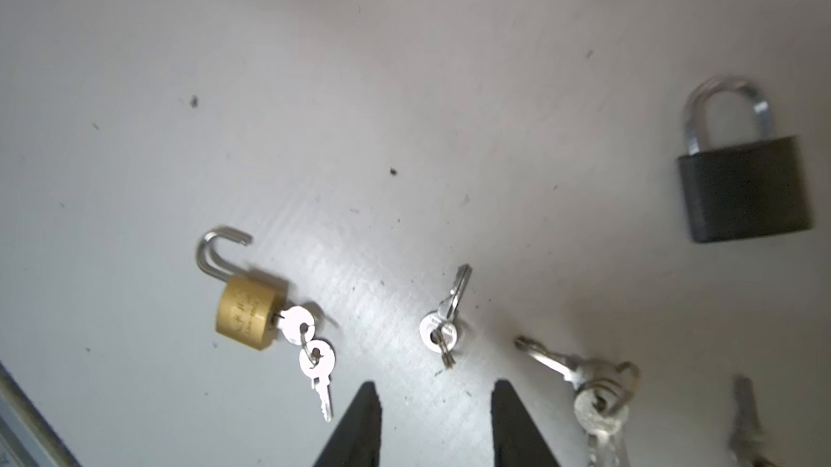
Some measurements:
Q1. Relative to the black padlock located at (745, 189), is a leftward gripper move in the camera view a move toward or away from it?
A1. away from

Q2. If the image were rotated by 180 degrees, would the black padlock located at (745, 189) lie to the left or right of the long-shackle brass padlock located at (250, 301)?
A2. left

